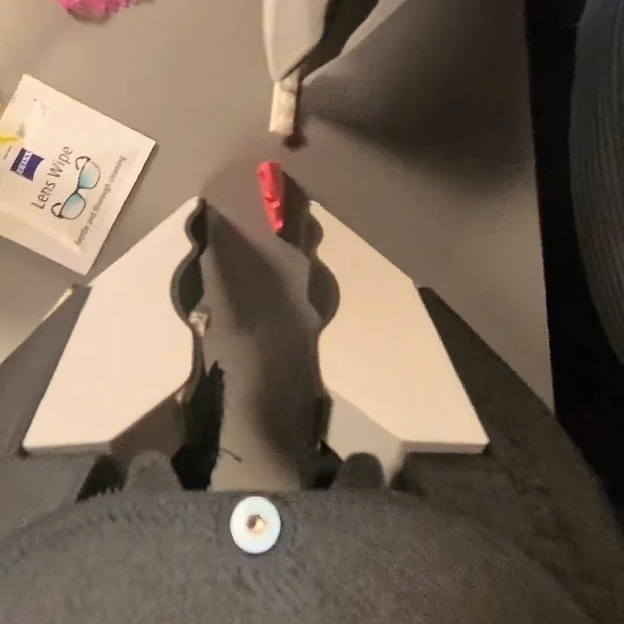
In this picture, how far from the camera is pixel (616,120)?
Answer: About 21.2 cm
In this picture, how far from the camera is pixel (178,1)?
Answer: About 12.7 cm
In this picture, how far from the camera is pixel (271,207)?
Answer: About 14.5 cm
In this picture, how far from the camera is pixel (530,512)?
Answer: About 6.5 cm
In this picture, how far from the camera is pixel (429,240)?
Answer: About 17.0 cm
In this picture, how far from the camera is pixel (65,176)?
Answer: About 12.9 cm
